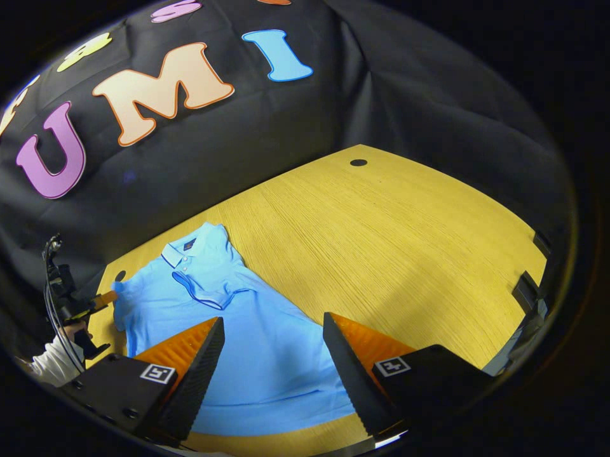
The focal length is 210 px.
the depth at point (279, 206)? about 0.502 metres
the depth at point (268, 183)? about 0.618 metres
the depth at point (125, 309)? about 0.293 metres
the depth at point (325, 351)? about 0.221 metres
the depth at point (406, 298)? about 0.257 metres
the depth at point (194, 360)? about 0.072 metres
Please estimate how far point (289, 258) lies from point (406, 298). about 0.215 metres
